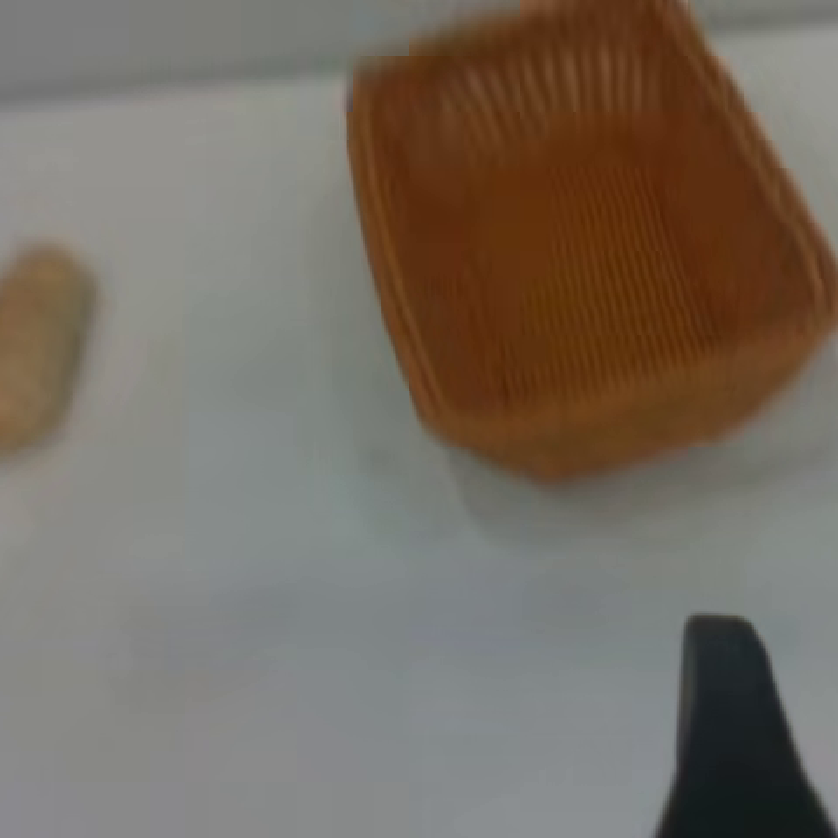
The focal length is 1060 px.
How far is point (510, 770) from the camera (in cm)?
46.1
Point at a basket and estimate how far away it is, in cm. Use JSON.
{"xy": [608, 274], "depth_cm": 58.8}
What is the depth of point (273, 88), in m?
0.766
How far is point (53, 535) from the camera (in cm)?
57.9
